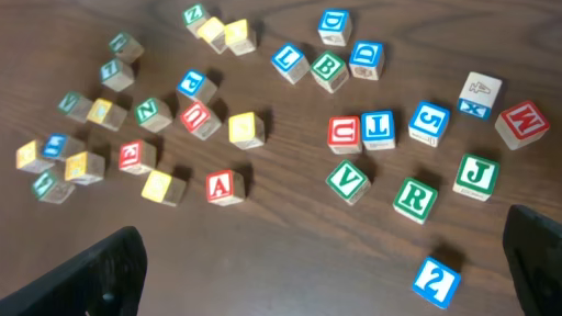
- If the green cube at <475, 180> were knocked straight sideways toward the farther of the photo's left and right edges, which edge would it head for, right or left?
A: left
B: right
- A
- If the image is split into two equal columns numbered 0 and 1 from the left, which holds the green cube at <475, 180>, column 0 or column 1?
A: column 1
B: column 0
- A
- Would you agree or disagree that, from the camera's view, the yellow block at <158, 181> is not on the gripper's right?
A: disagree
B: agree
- B
